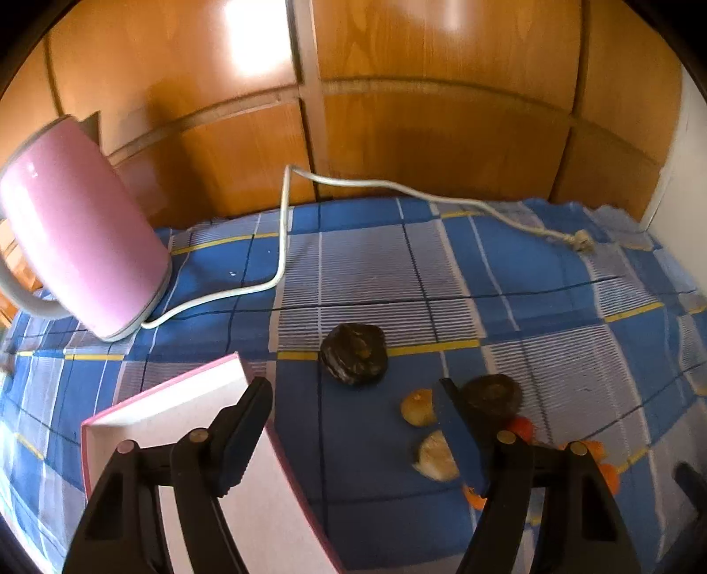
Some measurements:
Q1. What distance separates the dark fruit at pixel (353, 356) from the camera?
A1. Looks like 17.8 cm.

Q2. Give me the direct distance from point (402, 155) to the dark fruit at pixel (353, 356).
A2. Straight line: 26.5 cm.

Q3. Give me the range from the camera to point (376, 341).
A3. Somewhere near 18.7 cm.

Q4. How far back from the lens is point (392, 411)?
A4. Point (392, 411) sits about 17.5 cm away.

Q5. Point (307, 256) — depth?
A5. I'd say 27.2 cm.

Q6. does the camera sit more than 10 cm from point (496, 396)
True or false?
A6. True

